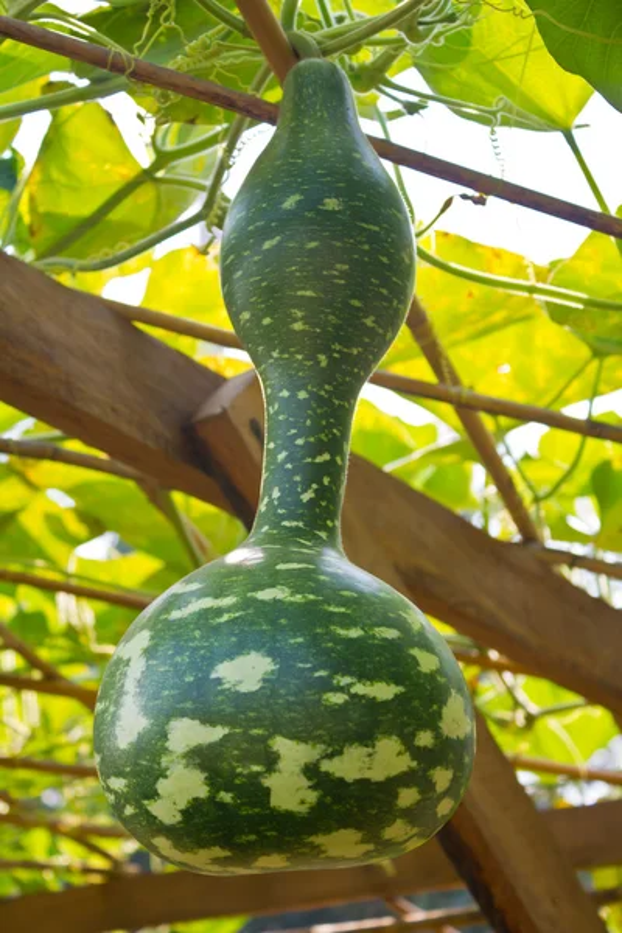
Input: Let me know the depth of the calabash gourd near (288, 613). [metres] Return JSON.
Output: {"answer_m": 0.76}
Input: what is distance between the calabash gourd near (288, 613) and the point at (431, 767)
[metres] Return JSON.
Output: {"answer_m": 0.09}
Input: From where this photo was taken, how far away is the point at (212, 719) (metres)? Return JSON.
Output: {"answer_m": 0.74}
Input: At what distance from the camera does the point at (431, 767) appear (metres)? Return JSON.
Output: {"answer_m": 0.75}
Input: From where the camera sits, does the point at (383, 765) lie nearer than the point at (202, 405)? Return JSON.
Output: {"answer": true}
Input: What is the direct line distance between the point at (202, 405) and the point at (383, 765) (metres)? Return JSON.
Output: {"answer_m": 0.44}
